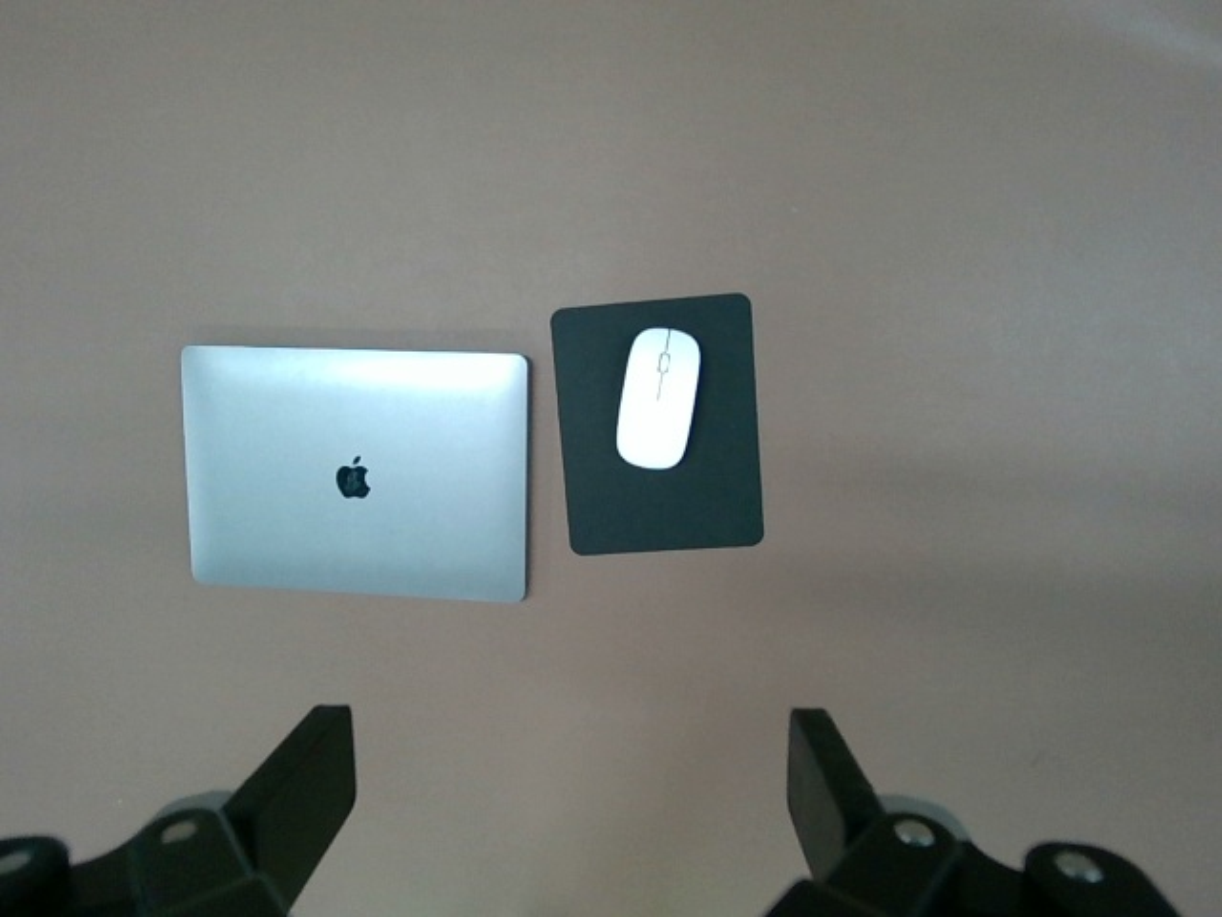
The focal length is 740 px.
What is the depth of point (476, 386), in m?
0.61
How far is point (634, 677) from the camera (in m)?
0.65
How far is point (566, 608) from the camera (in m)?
0.64
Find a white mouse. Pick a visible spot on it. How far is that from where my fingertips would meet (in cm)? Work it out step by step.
Where the fingertips would meet: at (570, 746), depth ≈ 16.4 cm
White mouse: at (663, 362), depth ≈ 58.8 cm
Forward = object depth − fingertip depth = 58.8 − 16.4 = 42.4 cm
Right of the fingertips ≈ 4.7 cm
Down from the fingertips ≈ -14.5 cm
Total distance = √(forward² + right² + down²) = √(42.4² + 4.7² + (-14.5)²) = 45.1 cm
